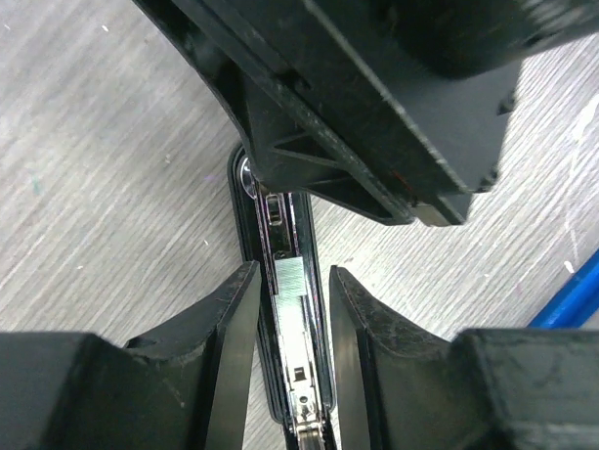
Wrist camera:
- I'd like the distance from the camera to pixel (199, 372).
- That's 6.0 cm.
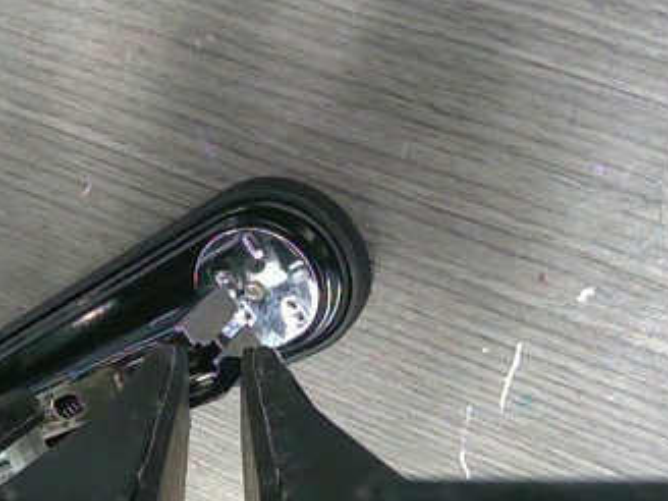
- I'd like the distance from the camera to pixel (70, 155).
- That's 18.5 cm.
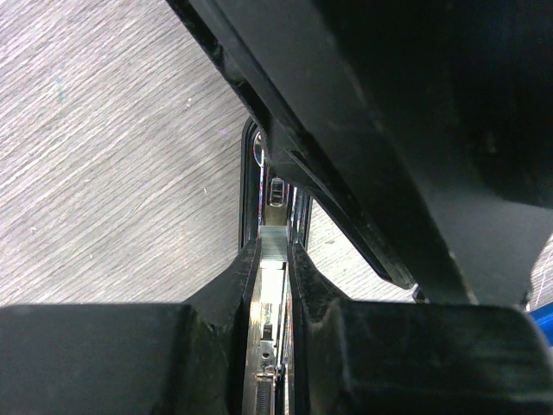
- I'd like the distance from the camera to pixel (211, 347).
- That's 4.8 cm.
